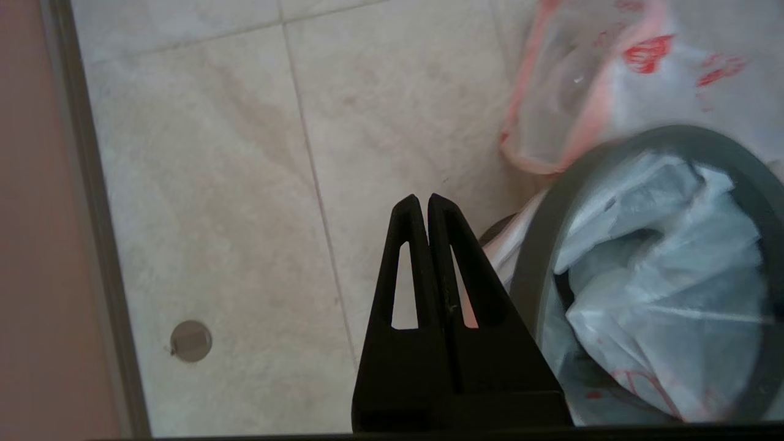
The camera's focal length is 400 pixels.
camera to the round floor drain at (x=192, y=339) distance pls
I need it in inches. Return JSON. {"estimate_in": 22.9}
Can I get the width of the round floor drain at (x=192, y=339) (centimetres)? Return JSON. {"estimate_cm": 6.2}
